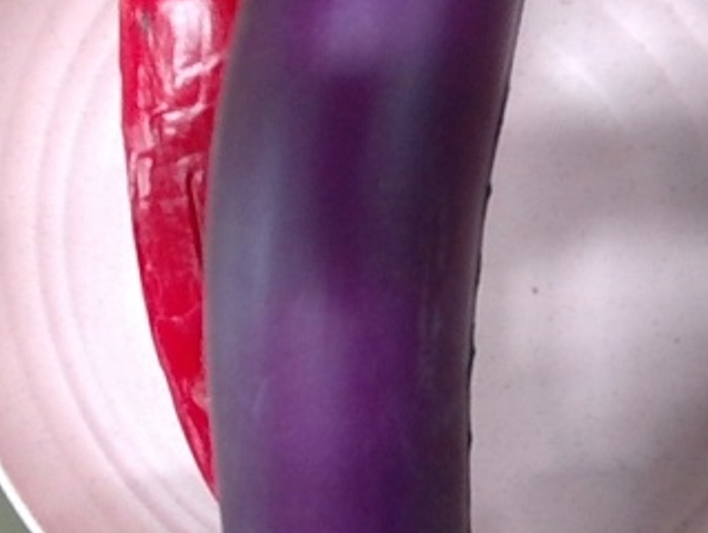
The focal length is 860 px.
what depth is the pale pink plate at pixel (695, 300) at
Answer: 16 centimetres
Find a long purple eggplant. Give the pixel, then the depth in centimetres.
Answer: (365, 256), 10 centimetres
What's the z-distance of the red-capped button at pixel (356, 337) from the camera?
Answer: no red-capped button in this image
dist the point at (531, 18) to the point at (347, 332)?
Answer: 9 centimetres
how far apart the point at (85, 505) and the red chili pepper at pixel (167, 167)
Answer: 9 centimetres
